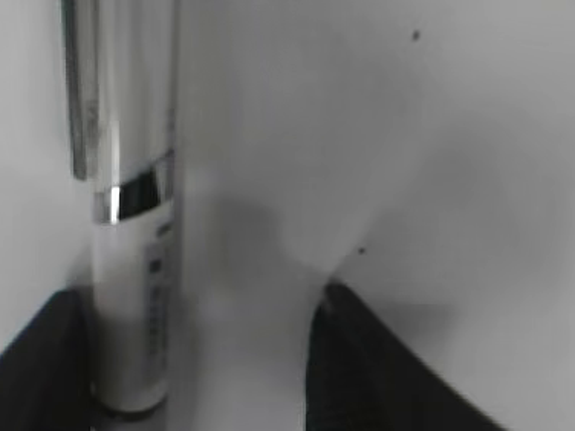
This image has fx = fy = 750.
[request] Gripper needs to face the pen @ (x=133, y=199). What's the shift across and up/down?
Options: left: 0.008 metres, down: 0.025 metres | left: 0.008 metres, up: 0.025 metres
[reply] left: 0.008 metres, up: 0.025 metres
